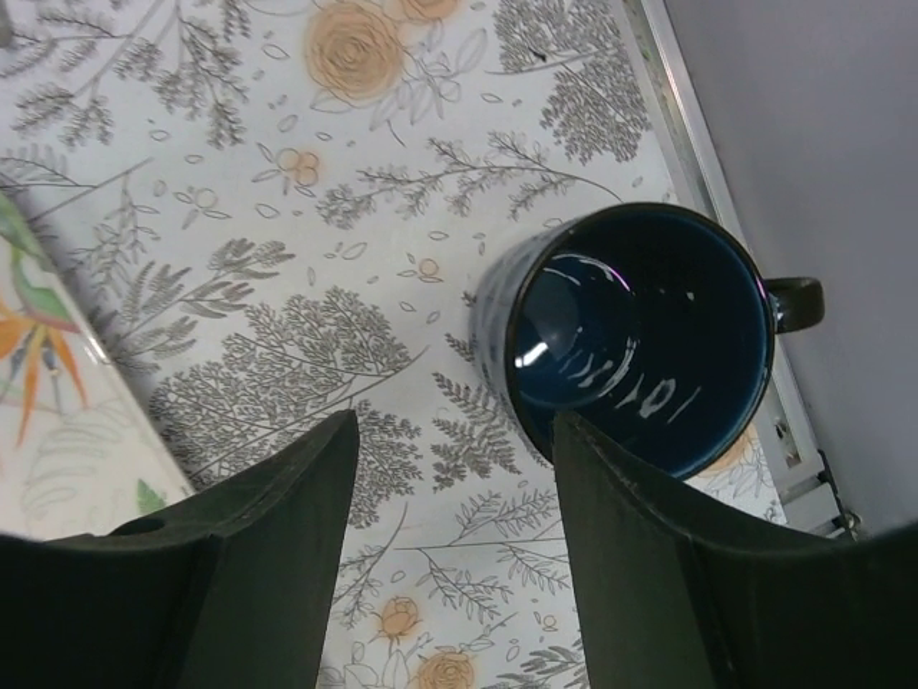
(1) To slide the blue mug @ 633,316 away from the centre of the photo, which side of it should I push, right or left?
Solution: left
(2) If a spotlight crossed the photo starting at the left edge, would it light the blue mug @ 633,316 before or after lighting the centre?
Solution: after
